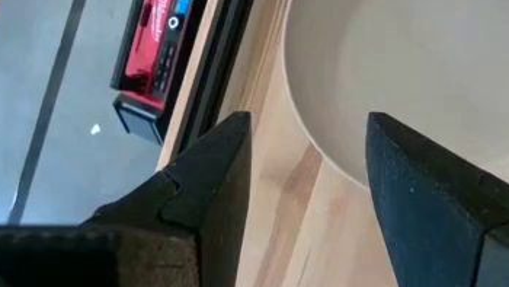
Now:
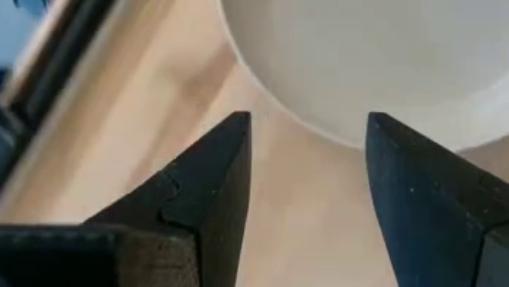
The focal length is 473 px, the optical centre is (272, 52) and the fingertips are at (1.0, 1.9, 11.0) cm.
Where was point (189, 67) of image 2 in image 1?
[285, 168]
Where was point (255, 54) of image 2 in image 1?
[327, 138]
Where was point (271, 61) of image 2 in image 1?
[342, 143]
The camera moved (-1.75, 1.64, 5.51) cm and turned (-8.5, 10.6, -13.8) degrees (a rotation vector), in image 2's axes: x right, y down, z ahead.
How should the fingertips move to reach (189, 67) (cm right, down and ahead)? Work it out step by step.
Match in image 1: (285, 168)
Lens distortion: small
Without the rotation = (285, 168) rotated by (8.5, -10.6, 13.8) degrees = (179, 87)
Disparity in y = 87 − 67 = 20 px
Pixels from centre = 87 − 52 = 35 px
Depth = (focal length × move down − pixels from centre × move ahead) ÷ disparity = (473 × 1.64 − 35 × 5.51) ÷ 20 = (775.72 − 192.85) ÷ 20 = 582.87 ÷ 20 = 29.1 cm
Right of the camera = (x − centre x) × depth ÷ focal length = (189 − 272) × 29.1 ÷ 473 = -5.1 cm
Down from the camera = (y − centre y) × depth ÷ focal length = (67 − 52) × 29.1 ÷ 473 = 0.9 cm
From the fingertips = (right, down, depth) − fingertips = (-5.1, 0.9, 29.1) − (1.0, 1.9, 11.0) = (-6.1, -1.0, 18.1) cm
If I closed now, would that point be between the fingertips? no
